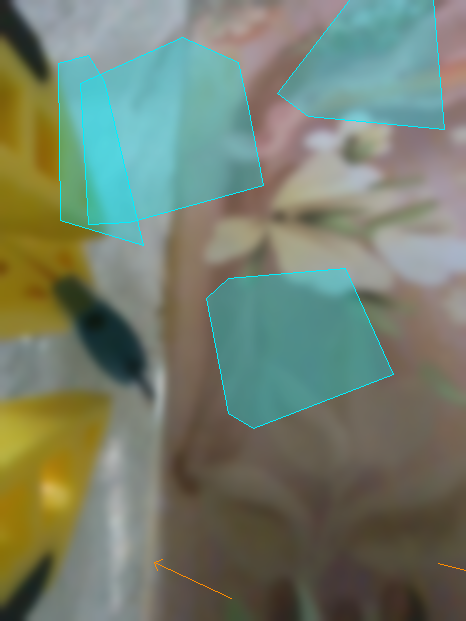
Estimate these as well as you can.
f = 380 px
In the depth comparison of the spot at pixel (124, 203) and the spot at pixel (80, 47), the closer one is the spot at pixel (124, 203).
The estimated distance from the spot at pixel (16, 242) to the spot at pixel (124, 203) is 4.9 inches.
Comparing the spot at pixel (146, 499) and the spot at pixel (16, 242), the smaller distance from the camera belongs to the spot at pixel (16, 242).
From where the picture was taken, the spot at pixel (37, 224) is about 3.1 inches away.
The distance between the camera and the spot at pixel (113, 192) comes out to 8.3 inches.
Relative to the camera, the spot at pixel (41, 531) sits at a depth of 2.4 inches.
